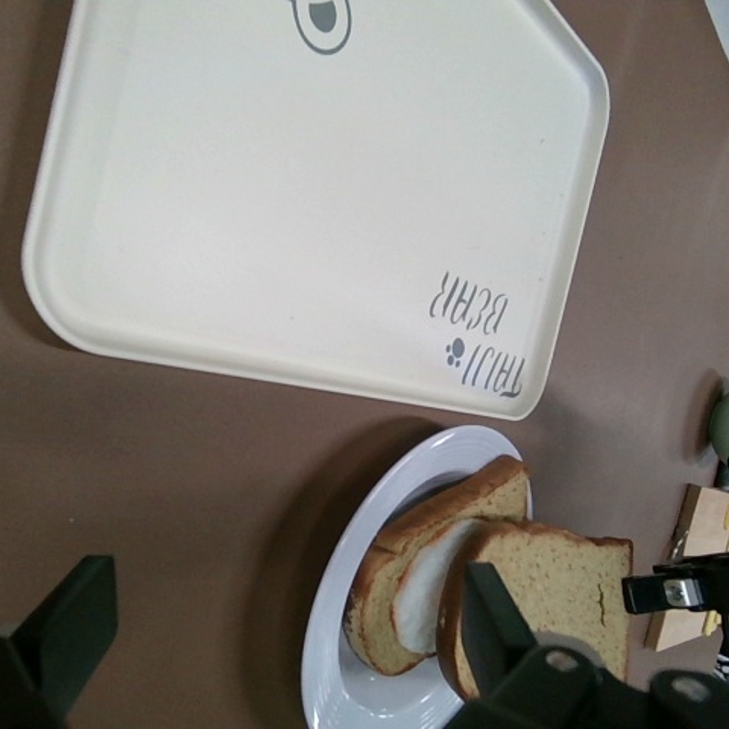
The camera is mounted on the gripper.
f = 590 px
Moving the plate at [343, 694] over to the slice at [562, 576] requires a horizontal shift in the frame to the right.
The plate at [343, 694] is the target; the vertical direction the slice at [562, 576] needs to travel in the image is down.
